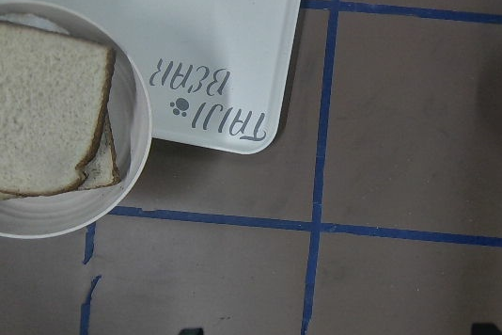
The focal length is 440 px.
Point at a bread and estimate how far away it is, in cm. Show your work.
Position in the image: (54, 74)
Opposite edges: (57, 34), (57, 193)
Size in pixels = 193 − 34 = 159 px
Actual size ≈ 12.5 cm
Distance from the camera = focal length × actual size ÷ size in pixels = 440 × 12.5 ÷ 159 = 34.6 cm
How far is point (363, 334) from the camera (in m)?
0.48
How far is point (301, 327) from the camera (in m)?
0.48
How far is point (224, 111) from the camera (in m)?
0.47
